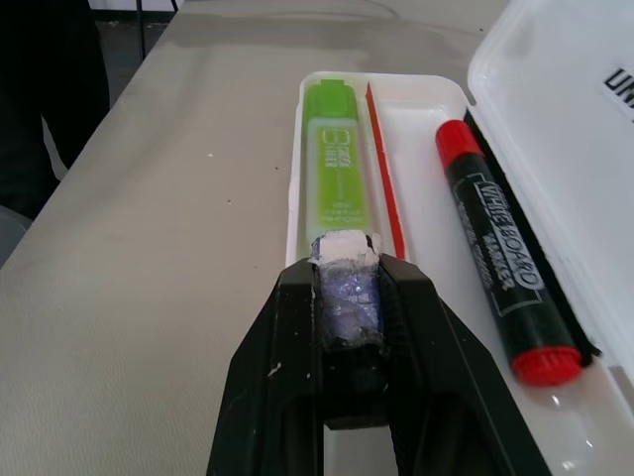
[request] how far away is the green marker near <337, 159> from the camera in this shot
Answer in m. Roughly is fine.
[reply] 0.17 meters.
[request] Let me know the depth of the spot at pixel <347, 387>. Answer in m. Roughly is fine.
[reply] 0.07 meters.
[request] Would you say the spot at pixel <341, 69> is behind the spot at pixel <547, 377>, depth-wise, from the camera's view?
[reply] Yes.
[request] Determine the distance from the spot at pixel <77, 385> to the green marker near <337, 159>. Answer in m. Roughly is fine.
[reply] 0.12 meters.
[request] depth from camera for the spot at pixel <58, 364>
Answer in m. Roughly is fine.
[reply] 0.12 meters.
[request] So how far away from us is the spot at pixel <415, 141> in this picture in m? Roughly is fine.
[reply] 0.20 meters.
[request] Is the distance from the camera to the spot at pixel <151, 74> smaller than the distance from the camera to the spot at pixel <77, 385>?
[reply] No.
